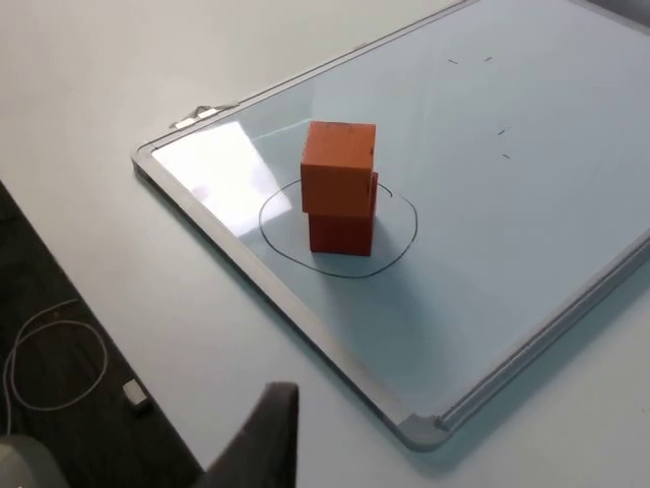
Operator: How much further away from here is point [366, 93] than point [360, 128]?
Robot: Around 21.2 cm
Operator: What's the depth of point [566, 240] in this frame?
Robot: Around 52.5 cm
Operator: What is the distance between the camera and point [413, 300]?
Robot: Around 48.2 cm
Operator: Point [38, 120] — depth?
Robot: Around 64.4 cm
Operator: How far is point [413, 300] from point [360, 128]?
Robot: Around 13.8 cm
